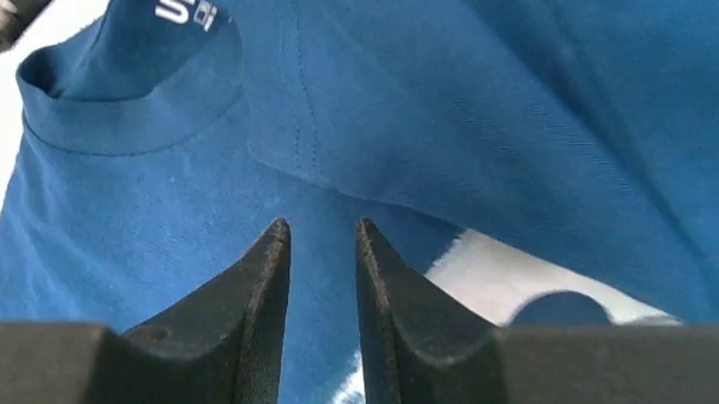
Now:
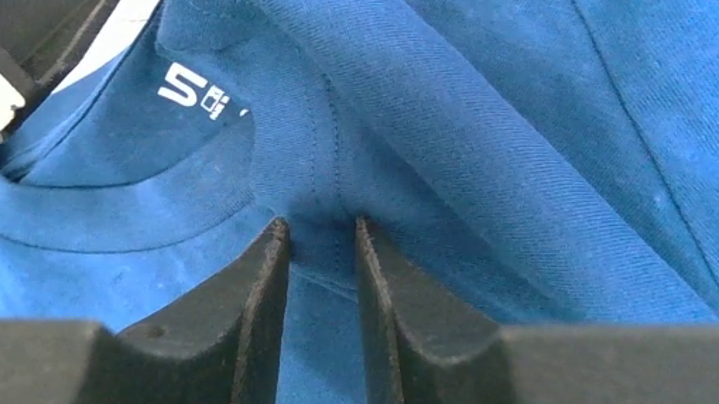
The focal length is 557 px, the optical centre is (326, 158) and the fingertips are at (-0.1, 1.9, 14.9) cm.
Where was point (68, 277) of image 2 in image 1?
[101, 177]
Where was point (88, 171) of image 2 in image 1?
[107, 84]
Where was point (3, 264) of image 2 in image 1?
[52, 168]
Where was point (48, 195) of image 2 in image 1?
[80, 108]
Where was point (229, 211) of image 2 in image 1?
[223, 107]
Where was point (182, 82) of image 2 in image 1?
[174, 1]
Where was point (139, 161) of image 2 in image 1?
[147, 72]
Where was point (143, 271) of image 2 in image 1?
[158, 169]
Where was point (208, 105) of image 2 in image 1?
[200, 18]
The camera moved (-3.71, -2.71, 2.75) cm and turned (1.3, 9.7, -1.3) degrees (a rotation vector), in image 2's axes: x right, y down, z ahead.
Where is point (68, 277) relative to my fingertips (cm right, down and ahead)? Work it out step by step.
Match in image 1: (101, 177)
Lens distortion: small
Corrected for the turn = (101, 177) rotated by (-1.3, -9.7, 1.3) degrees = (-19, 185)
Shift in y = 185 - 277 = -92 px
Pixels from centre = 185 - 158 = 27 px
Depth = (focal length × move down - pixels from centre × move ahead) / shift = (557 × (-2.71) - 27 × 2.75) / (-92) = (-1509.47 - 74.25) / (-92) = -1583.72 / (-92) = 17.2 cm
Right of the camera = (x - centre x) × depth / focal length = (68 - 326) × 17.2 / 557 = -8.0 cm
Down from the camera = (y - centre y) × depth / focal length = (277 - 158) × 17.2 / 557 = 3.7 cm
Offset = (right, down, depth) - fingertips = (-8.0, 3.7, 17.2) - (-0.1, 1.9, 14.9) = (-7.9, 1.8, 2.3) cm
Is that point where the fingertips would close? no
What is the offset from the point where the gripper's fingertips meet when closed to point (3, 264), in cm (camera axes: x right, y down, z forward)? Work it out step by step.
Match in image 1: (52, 168)
Lens distortion: small
Corrected for the turn = (52, 168) rotated by (-1.3, -9.7, 1.3) degrees = (-78, 174)
Shift in y = 174 - 264 = -90 px
Pixels from centre = 174 - 158 = 16 px
Depth = (focal length × move down - pixels from centre × move ahead) / shift = (557 × (-2.71) - 16 × 2.75) / (-90) = (-1509.47 - 44) / (-90) = -1553.47 / (-90) = 17.3 cm
Right of the camera = (x - centre x) × depth / focal length = (3 - 326) × 17.3 / 557 = -10.0 cm
Down from the camera = (y - centre y) × depth / focal length = (264 - 158) × 17.3 / 557 = 3.3 cm
Offset = (right, down, depth) - fingertips = (-10.0, 3.3, 17.3) - (-0.1, 1.9, 14.9) = (-9.9, 1.4, 2.4) cm
Is that point where the fingertips would close? no
